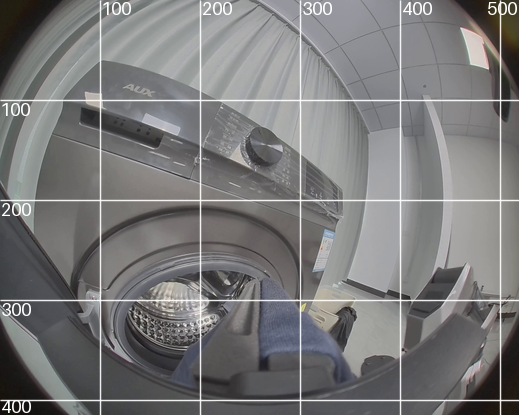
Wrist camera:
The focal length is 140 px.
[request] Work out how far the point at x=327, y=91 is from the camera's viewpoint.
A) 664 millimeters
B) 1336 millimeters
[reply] B)
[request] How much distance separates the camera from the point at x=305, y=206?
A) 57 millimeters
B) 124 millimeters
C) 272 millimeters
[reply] C)
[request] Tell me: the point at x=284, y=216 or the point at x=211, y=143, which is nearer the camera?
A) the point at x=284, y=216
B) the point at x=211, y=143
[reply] B)
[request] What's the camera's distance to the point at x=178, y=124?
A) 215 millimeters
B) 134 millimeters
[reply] B)
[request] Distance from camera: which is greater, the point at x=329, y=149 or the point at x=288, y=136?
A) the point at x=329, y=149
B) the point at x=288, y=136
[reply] A)
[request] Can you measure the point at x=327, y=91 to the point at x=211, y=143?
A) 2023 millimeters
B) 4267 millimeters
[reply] A)
